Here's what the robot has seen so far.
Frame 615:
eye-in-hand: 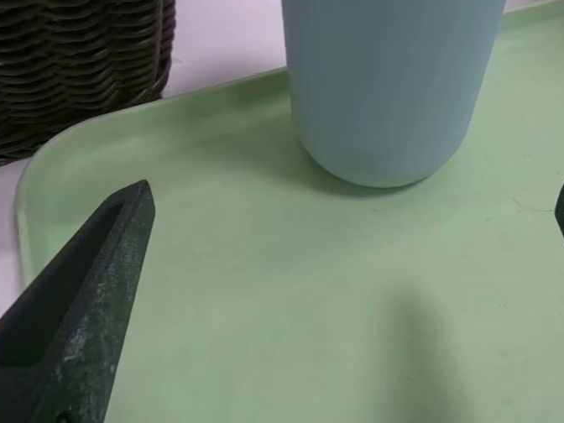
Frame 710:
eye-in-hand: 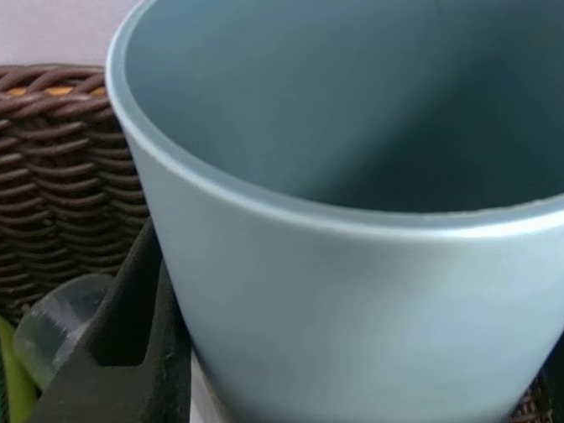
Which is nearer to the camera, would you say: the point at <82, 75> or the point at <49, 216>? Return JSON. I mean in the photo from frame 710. {"value": "point at <82, 75>"}
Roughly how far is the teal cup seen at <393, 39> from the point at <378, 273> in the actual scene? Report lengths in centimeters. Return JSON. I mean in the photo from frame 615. {"value_cm": 8.0}
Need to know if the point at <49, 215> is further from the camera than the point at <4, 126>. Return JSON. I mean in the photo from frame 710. {"value": true}
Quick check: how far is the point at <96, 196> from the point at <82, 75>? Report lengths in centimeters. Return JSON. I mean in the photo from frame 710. {"value_cm": 3.9}
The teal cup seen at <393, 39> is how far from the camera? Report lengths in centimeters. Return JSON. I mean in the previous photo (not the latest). {"value_cm": 14.6}
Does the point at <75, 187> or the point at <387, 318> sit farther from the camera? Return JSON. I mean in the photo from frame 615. {"value": "point at <75, 187>"}
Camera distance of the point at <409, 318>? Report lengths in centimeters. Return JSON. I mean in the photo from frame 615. {"value_cm": 17.7}
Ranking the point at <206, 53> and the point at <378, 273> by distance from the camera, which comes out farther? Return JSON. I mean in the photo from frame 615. {"value": "point at <206, 53>"}
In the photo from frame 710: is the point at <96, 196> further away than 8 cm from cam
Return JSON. {"value": true}
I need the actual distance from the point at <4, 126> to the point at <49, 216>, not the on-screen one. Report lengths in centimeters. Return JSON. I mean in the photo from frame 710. {"value_cm": 3.5}
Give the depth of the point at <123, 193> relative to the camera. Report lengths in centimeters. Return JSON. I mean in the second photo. {"value_cm": 17.1}
